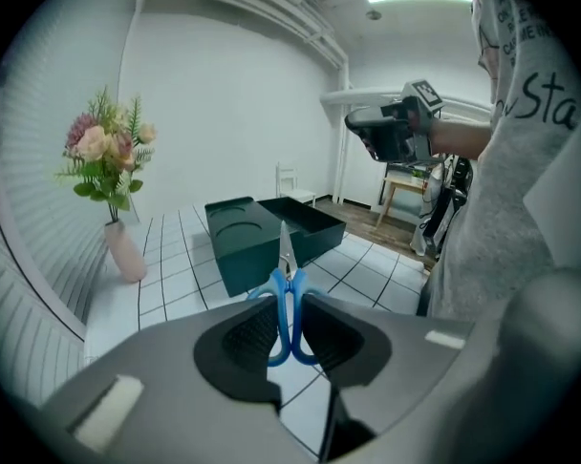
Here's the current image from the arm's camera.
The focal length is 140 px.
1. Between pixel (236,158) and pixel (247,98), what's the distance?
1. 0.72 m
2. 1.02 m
1
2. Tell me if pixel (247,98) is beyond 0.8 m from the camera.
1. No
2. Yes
2
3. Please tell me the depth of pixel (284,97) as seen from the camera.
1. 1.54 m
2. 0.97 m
1
